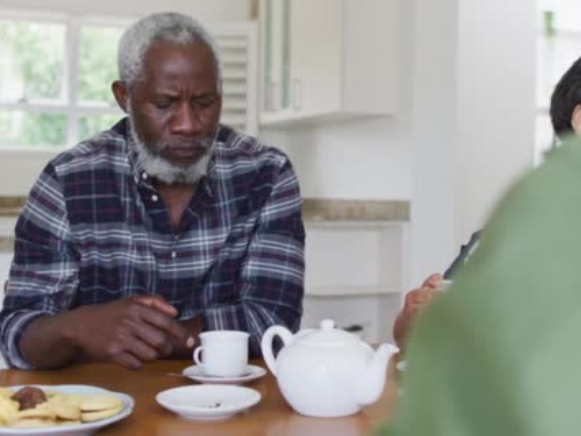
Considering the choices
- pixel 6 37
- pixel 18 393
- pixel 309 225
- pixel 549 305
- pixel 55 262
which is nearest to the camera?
pixel 549 305

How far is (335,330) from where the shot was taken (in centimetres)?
120

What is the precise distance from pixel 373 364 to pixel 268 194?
842mm

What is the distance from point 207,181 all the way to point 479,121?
6.23ft

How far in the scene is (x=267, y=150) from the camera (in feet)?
6.55

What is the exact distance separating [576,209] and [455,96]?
3089 mm

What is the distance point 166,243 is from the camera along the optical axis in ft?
6.09

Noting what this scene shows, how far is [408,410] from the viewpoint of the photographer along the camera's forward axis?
331 millimetres

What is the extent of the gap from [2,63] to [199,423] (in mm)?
4376

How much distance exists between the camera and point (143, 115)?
1906 millimetres

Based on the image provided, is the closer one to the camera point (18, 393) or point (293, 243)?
point (18, 393)

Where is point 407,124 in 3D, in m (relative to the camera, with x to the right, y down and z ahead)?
(0.45, -0.36, 3.49)

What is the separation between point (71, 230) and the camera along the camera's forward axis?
1.80 meters

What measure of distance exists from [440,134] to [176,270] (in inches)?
68.8

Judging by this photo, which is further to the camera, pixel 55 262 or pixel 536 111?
pixel 536 111

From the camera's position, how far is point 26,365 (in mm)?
1596

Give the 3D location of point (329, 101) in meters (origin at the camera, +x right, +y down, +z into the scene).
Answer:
(0.16, -0.46, 3.60)

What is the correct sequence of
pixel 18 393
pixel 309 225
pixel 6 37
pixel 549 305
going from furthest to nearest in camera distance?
1. pixel 6 37
2. pixel 309 225
3. pixel 18 393
4. pixel 549 305

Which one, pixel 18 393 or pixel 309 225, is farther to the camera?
pixel 309 225

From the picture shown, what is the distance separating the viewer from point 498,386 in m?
0.29

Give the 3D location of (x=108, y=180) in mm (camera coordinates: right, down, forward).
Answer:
(-374, -77, 1870)

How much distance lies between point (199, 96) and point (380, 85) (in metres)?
1.74

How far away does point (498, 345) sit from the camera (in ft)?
0.96
